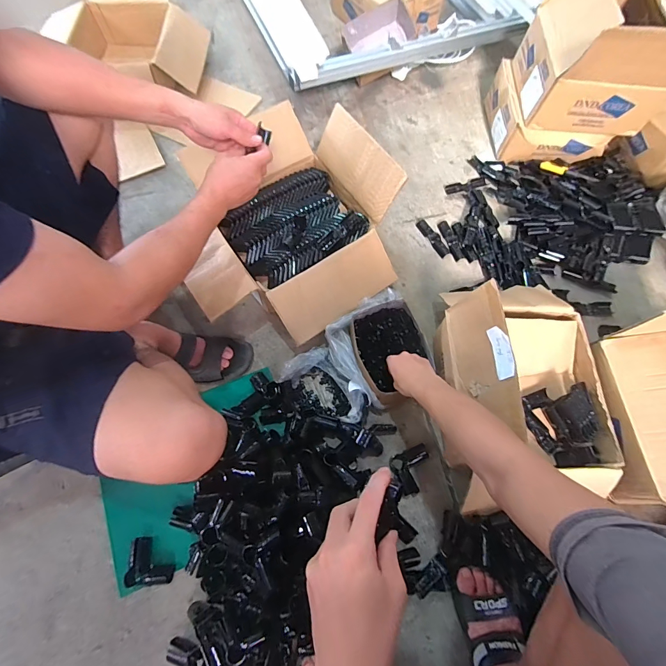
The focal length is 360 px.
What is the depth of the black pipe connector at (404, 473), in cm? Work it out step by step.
Opposite edges: (411, 447), (411, 495)
True size ~ 10.2 cm
Size in pixels = 495 - 447 = 48 px
Distance from the camera = focal length * true size / size in pixels = 360 * 10.2 / 48 = 76.5 cm
